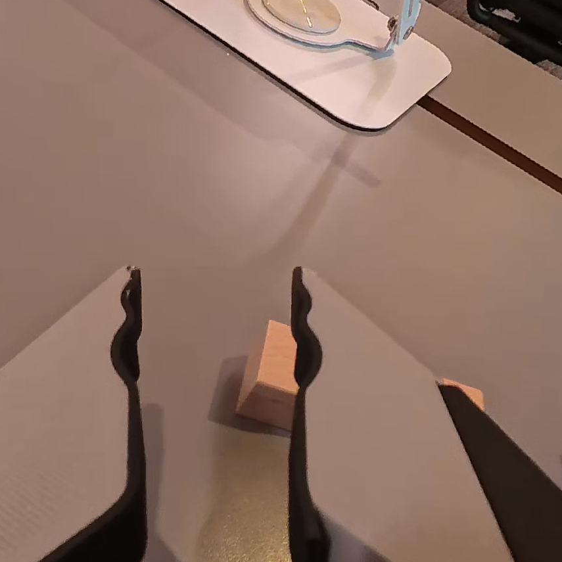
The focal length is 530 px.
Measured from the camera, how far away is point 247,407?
0.664ft

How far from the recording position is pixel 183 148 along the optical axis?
0.972ft

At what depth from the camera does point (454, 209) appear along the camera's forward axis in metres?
0.346

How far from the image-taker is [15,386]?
86mm

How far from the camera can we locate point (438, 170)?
1.203 ft

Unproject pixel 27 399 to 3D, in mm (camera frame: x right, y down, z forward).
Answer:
(-43, 20, 83)

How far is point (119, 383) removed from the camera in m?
0.090

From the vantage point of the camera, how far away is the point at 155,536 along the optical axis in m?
0.168

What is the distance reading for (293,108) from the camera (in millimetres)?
358

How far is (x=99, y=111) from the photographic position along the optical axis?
11.52 inches

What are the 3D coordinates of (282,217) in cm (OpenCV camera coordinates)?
(-0.2, -3.3, 28.9)
